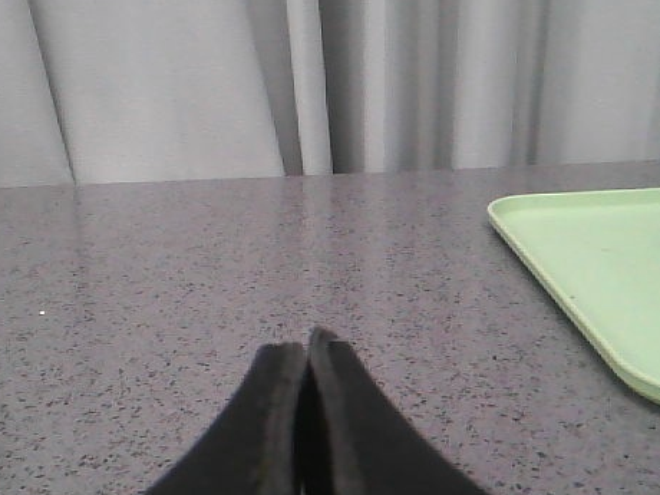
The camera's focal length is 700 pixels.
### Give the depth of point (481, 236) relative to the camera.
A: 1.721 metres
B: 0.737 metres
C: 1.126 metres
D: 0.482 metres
D: 0.482 metres

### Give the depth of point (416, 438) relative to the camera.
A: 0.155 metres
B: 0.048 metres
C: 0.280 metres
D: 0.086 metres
D: 0.086 metres

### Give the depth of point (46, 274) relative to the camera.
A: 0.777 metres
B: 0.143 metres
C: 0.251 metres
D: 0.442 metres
D: 0.442 metres

